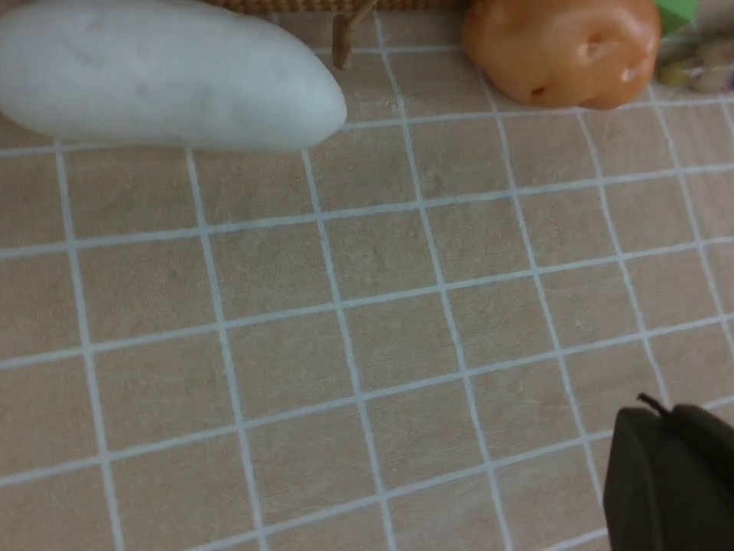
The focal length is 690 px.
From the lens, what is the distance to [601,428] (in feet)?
0.995

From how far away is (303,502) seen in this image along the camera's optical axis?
26.2cm

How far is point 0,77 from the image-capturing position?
0.236 m

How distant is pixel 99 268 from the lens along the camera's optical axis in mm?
267

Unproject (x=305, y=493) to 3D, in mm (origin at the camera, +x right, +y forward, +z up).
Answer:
(-23, 263, -83)

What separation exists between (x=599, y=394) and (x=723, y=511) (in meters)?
0.238

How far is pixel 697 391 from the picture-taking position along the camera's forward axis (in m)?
0.322

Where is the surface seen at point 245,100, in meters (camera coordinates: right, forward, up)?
(-0.043, 0.247, 0.062)

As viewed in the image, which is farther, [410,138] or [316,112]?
[410,138]

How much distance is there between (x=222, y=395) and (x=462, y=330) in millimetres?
105

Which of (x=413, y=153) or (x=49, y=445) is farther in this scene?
(x=413, y=153)

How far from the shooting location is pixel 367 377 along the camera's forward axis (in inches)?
11.10

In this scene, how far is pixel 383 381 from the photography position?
0.930ft

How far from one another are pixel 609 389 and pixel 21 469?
23.9 centimetres

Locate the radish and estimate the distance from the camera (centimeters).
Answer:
(157, 77), 23.8 centimeters

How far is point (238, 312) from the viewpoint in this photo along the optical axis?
0.905ft

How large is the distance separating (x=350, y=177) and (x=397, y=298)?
58mm
